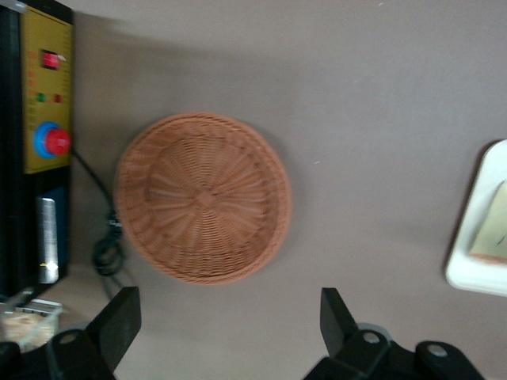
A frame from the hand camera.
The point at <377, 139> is 0.0 inches above the work surface.
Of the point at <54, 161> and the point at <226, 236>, the point at <54, 161> is higher.
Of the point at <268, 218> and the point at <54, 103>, the point at <268, 218> is lower.
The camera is 20.9 inches above the work surface.
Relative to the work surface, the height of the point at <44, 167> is 3.2 inches.
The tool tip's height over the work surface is 15.2 inches.
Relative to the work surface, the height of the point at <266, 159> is 2.3 inches.
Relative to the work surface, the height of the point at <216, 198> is 0.7 inches.
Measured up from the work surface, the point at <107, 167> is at 0.0 inches.
